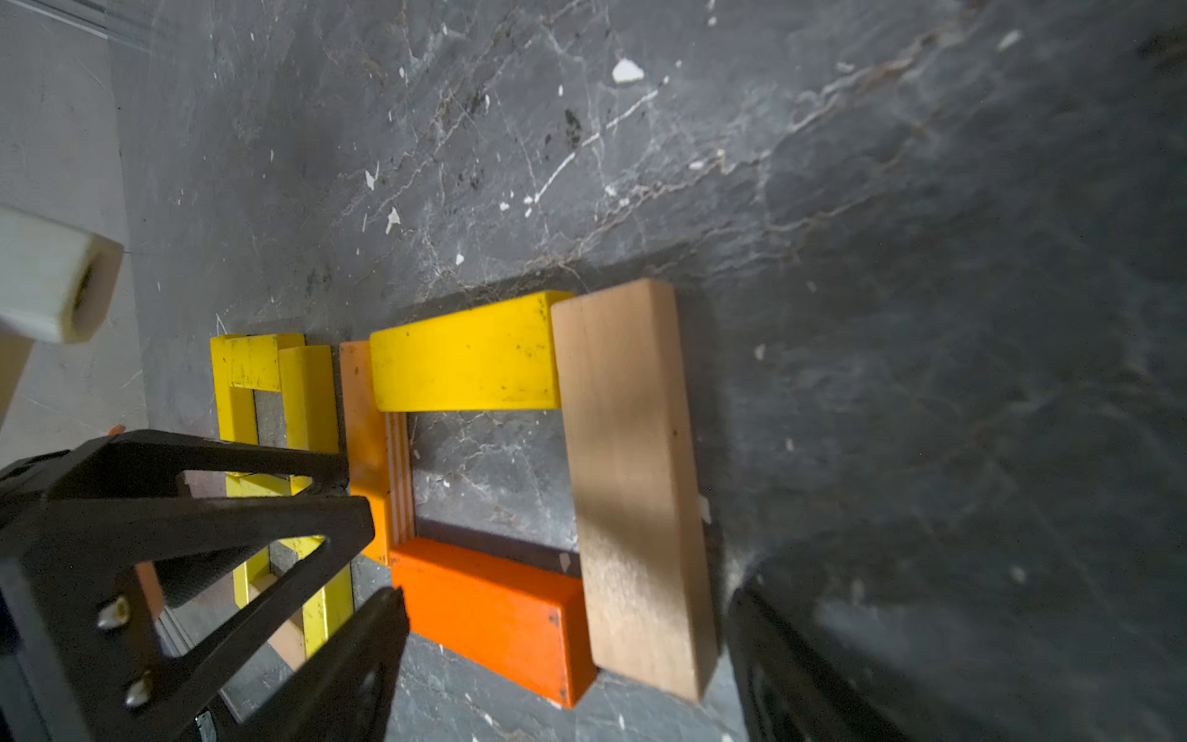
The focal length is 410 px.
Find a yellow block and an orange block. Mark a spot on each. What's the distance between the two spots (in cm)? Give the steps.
Yellow block: at (476, 359), depth ≈ 12.8 cm
Orange block: at (504, 611), depth ≈ 13.1 cm
Offset across the image ≈ 7.5 cm
Depth offset = 13.1 − 12.8 = 0.3 cm
Straight-line distance = √(offset across the image² + depth offset²) = √(7.5² + 0.3²) = 7.5 cm
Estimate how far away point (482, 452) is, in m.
0.151
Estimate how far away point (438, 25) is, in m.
0.148
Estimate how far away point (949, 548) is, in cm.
7.6
